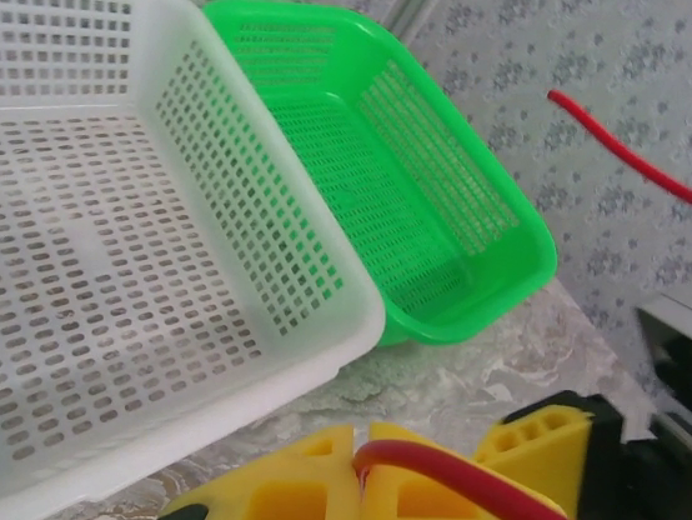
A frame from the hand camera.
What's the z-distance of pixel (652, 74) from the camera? 574 millimetres
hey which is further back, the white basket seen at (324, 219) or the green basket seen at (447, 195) The green basket
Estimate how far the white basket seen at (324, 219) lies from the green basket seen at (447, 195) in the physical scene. 254 millimetres
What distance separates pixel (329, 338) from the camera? 337 millimetres
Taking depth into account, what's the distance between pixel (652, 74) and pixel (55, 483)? 686 millimetres
